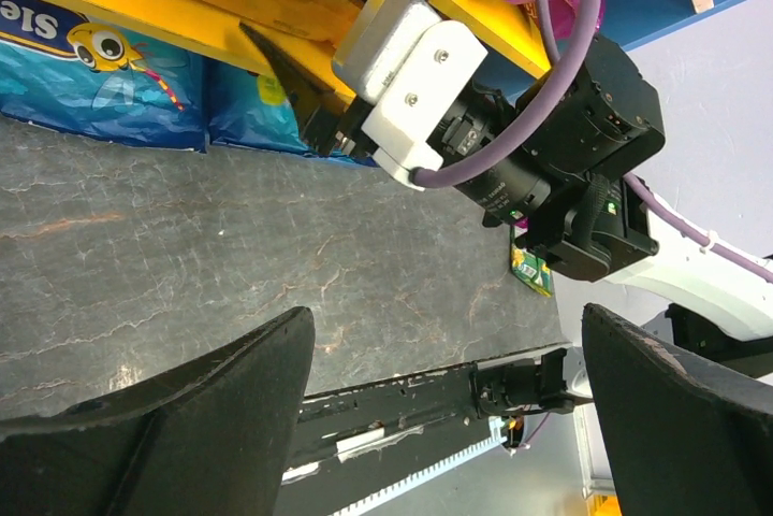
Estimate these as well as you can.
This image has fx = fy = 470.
How much more forward travel do the fingers need to be level with the blue bag at pixel 88,80? Use a full sentence.
The approach-axis offset between the TCP and the blue bag at pixel 88,80 is 8.9 inches.

Where does the blue bag at pixel 88,80 sit laterally compared with the fingertips? Use a full sentence.
The side offset from the fingertips to the blue bag at pixel 88,80 works out to 10.0 inches left.

